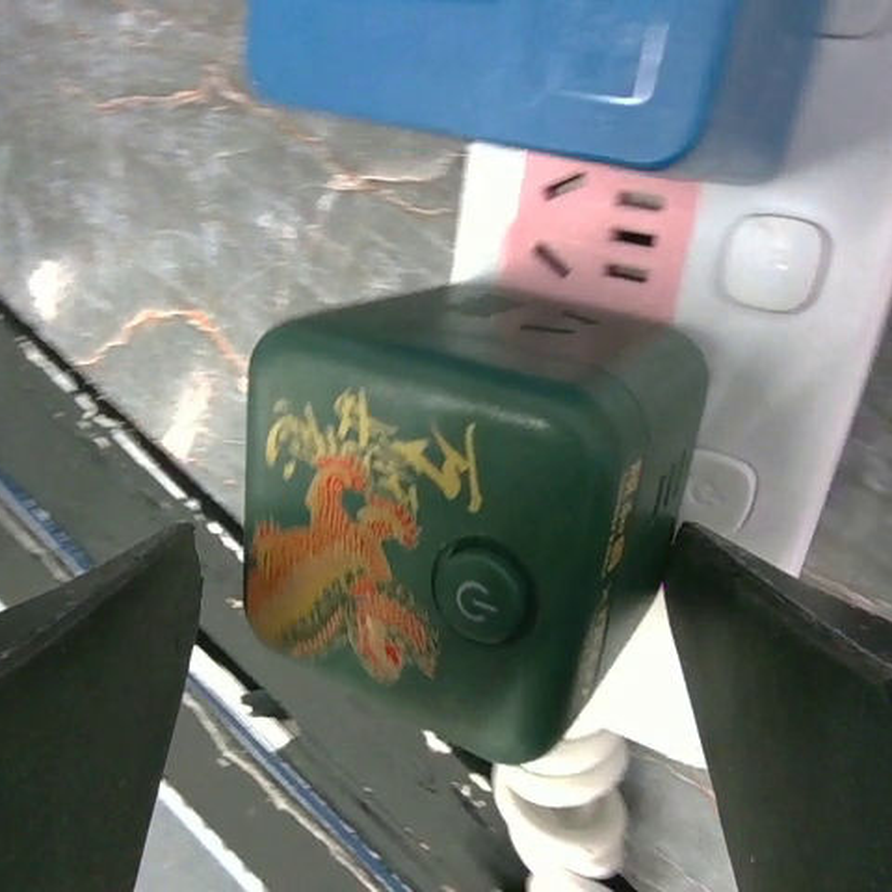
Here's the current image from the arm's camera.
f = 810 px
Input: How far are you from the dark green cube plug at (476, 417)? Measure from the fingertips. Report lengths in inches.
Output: 2.1 inches.
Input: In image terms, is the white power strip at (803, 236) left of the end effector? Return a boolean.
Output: False
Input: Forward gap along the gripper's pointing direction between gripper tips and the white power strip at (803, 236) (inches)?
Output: 0.8 inches.
